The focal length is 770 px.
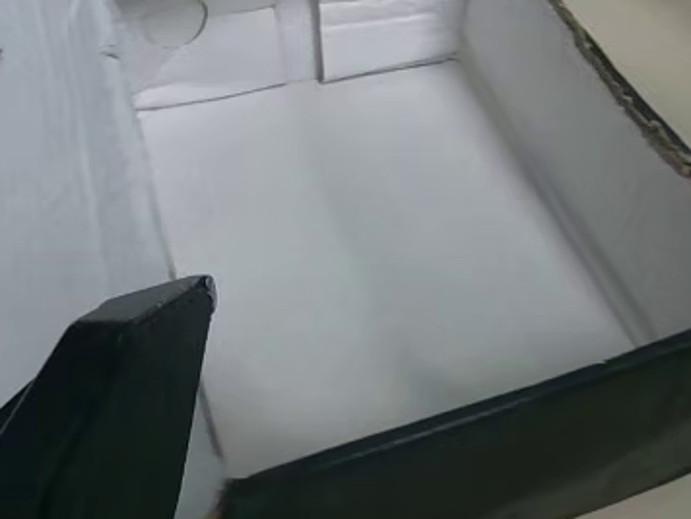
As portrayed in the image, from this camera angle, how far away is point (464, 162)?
0.844ft

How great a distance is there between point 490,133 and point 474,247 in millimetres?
52

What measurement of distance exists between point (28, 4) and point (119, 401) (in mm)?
163

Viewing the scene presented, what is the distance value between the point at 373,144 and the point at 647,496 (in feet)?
0.461

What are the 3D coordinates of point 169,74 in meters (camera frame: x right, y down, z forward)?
(-0.057, -0.061, 0.257)

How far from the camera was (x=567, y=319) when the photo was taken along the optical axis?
0.721 ft

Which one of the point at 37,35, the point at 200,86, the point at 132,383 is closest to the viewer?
the point at 132,383

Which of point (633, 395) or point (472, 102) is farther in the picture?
point (472, 102)

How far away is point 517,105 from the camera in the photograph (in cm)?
24.9

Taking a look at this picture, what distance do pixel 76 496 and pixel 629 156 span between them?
17.0 centimetres

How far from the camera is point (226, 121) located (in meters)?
0.265

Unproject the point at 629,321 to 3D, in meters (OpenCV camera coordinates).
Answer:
(0.083, 0.018, 0.216)

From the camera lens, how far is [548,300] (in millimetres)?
224

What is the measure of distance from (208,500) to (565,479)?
0.245 feet

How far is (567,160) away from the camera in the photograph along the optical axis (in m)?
0.229

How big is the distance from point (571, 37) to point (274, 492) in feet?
0.506

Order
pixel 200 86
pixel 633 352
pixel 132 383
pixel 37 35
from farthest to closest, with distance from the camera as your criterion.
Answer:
pixel 200 86
pixel 37 35
pixel 633 352
pixel 132 383

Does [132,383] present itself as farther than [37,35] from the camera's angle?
No

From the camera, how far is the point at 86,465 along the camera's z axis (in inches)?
2.61

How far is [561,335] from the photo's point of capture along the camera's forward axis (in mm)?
217

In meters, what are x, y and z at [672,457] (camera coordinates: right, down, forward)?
(0.077, 0.047, 0.173)

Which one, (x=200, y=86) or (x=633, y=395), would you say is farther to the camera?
(x=200, y=86)

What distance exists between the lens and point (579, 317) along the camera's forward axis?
0.723 feet
